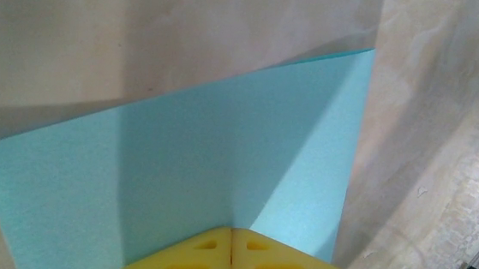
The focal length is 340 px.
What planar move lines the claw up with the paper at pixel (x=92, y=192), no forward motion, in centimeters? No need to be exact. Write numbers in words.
Three centimetres to the left, three centimetres up.

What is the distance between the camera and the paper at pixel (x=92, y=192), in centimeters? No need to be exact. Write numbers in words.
Six centimetres.

